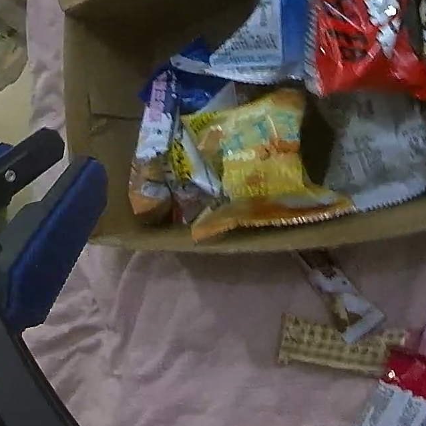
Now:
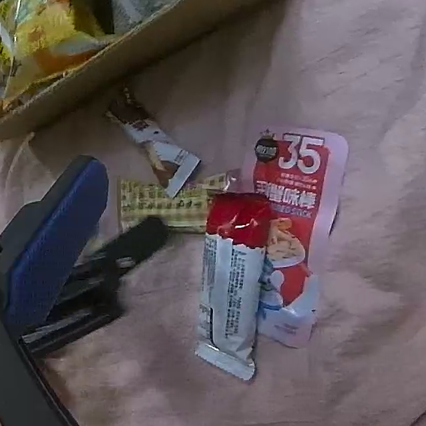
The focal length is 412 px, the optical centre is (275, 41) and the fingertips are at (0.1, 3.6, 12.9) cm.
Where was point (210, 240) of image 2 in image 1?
[385, 389]
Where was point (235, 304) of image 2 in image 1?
out of view
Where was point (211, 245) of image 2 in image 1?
[386, 393]
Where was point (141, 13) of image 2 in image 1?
[368, 178]
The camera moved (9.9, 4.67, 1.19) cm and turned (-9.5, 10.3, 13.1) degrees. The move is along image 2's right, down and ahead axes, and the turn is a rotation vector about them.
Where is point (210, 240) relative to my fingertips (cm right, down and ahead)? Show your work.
In image 1: (385, 389)
Lens distortion: too large to triangulate
Depth ≈ 17.9 cm
Right of the camera ≈ -3.1 cm
Down from the camera ≈ 9.5 cm
Offset = (right, down, depth) − fingertips = (-3.1, 9.5, 17.9) − (0.1, 3.6, 12.9) = (-3.2, 5.9, 5.0) cm
Between the fingers? no
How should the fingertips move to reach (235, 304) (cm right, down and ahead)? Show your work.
In image 1: out of view, so can't triangulate
Depth ≈ 16.6 cm
Right of the camera ≈ -1.9 cm
Down from the camera ≈ 12.5 cm
Offset = (right, down, depth) − fingertips = (-1.9, 12.5, 16.6) − (0.1, 3.6, 12.9) = (-2.0, 8.9, 3.7) cm
Between the fingers? no
